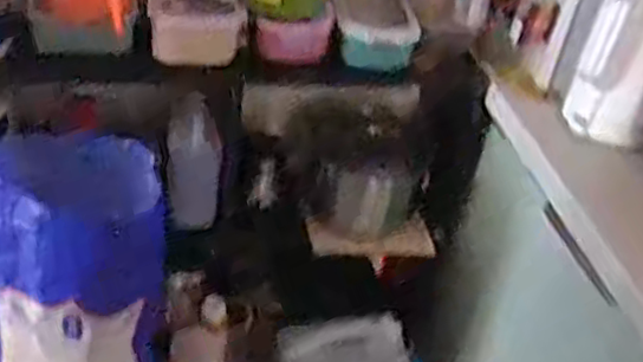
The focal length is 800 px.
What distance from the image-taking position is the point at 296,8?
4.450 ft

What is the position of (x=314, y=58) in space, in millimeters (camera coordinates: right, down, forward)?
(-13, -209, 1394)

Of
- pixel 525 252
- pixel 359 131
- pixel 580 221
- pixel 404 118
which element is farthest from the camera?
pixel 404 118

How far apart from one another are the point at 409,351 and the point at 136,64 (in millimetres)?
752

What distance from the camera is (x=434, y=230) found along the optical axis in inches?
62.68

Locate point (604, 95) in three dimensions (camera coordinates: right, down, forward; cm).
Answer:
(38.9, -11.8, 119.0)

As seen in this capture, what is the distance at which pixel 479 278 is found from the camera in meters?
1.469

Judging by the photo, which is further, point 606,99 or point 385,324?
point 385,324

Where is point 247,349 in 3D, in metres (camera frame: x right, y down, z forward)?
(-0.142, 0.325, 1.540)

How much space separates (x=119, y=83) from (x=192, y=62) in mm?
136

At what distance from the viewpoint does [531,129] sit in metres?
1.324

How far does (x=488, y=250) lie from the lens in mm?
1408

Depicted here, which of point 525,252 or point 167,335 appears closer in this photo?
point 525,252

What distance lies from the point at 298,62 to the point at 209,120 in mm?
193

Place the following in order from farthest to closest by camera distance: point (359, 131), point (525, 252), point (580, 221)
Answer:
point (359, 131), point (525, 252), point (580, 221)

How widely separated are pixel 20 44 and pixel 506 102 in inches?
32.24

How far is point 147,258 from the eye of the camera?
1353 millimetres

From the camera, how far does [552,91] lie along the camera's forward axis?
4.411ft

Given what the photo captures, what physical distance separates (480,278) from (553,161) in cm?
31.6

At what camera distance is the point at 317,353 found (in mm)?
1526

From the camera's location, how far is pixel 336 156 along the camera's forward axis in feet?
4.890

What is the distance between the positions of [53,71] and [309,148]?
481 mm

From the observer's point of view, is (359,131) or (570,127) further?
(359,131)
